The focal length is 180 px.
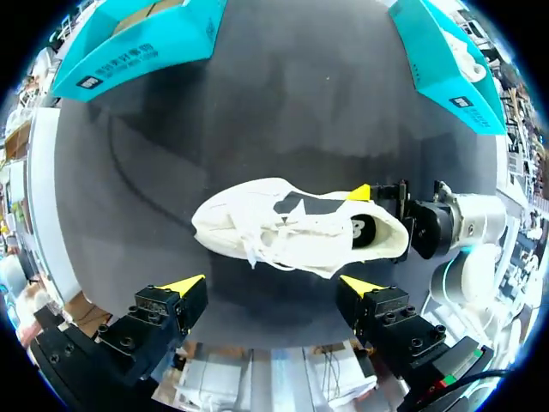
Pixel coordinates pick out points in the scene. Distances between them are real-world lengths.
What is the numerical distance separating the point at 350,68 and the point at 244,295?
469mm

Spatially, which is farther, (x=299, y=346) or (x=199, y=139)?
(x=299, y=346)

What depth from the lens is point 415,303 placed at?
37.0cm

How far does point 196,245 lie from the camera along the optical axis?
292 millimetres

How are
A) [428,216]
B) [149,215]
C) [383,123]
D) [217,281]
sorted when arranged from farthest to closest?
[217,281]
[149,215]
[383,123]
[428,216]

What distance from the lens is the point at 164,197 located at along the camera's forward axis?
0.270 m

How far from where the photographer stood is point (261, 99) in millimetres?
240

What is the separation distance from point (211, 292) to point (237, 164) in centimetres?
24.7

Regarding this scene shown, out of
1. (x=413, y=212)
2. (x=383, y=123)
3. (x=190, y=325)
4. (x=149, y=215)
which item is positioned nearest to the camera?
(x=190, y=325)

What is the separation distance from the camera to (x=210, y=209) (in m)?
0.225

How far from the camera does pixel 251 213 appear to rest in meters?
0.209

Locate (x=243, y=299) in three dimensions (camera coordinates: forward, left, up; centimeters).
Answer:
(32.5, 5.9, -17.7)

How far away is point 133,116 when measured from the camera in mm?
228

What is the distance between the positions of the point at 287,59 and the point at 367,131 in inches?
7.13

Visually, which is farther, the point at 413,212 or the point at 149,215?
the point at 149,215

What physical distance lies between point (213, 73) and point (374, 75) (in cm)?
28.8

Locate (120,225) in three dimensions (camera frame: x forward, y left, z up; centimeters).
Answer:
(27.8, 31.7, -3.1)

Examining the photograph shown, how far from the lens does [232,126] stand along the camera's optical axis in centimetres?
24.9

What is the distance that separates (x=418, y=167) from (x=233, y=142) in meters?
0.353

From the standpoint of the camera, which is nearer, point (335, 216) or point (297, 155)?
point (335, 216)

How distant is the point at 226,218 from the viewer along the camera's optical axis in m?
0.217

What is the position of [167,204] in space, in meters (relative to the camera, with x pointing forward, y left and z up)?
(0.273, 0.180, 0.009)

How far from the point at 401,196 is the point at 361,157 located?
0.092 metres
